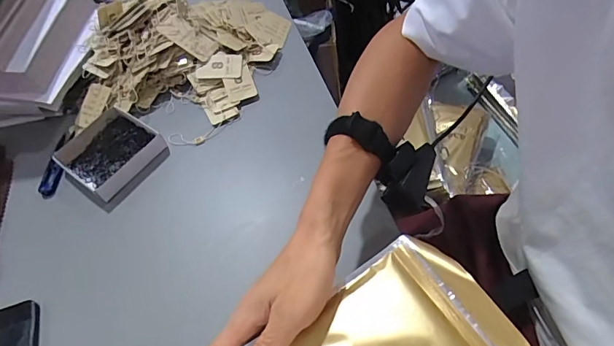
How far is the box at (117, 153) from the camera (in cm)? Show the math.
Edges: (77, 188), (145, 122)
True size ≈ 12.3 cm
Size in the image = √((145 - 77)² + (188 - 122)²) = 95 px
Focal length ≈ 420 px
Distance = focal length · true size / size in the image = 420 · 12.3 / 95 = 54.4 cm
